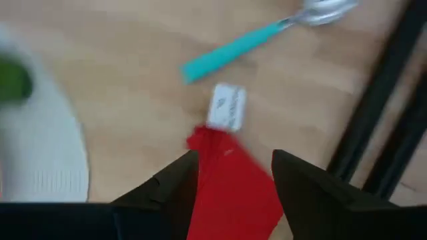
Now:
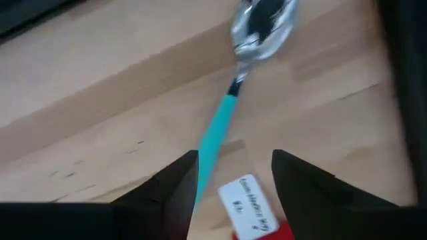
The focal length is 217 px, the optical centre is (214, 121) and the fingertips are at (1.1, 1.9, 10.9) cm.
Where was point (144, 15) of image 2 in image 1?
out of view
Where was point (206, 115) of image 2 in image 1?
[251, 27]
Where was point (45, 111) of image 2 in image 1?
out of view
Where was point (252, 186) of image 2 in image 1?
[240, 95]
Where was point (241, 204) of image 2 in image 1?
[224, 101]
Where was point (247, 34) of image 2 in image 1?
out of view
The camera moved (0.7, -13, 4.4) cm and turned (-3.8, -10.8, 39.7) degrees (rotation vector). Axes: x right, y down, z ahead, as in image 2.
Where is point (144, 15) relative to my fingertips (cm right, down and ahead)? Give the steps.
Match in image 1: out of view, so can't triangulate
Depth ≈ 16.1 cm
Right of the camera ≈ -5.3 cm
Down from the camera ≈ -8.0 cm
Offset = (right, down, depth) - fingertips = (-5.3, -8.0, 16.1) - (1.1, 1.9, 10.9) = (-6.4, -9.9, 5.2) cm
Between the fingers? no
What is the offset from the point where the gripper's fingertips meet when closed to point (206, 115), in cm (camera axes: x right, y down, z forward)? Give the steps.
Match in image 1: (251, 27)
Lens distortion: small
Corrected for the turn = (251, 27) rotated by (3.8, 10.8, -39.7) degrees = (214, -8)
Parallax in y = -8 - 115 = -123 px
Pixels from centre = -8 - 121 = -129 px
Depth = (focal length × move down - pixels from centre × move ahead) / parallax = (217 × (-13) - (-129) × 4.4) / (-123) = (-2821 - (-567.6)) / (-123) = -2253.4 / (-123) = 18.3 cm
Right of the camera = (x - centre x) × depth / focal length = (206 - 214) × 18.3 / 217 = -0.7 cm
Down from the camera = (y - centre y) × depth / focal length = (115 - 121) × 18.3 / 217 = -0.5 cm
Offset = (right, down, depth) - fingertips = (-0.7, -0.5, 18.3) - (1.1, 1.9, 10.9) = (-1.8, -2.4, 7.4) cm
Between the fingers? no
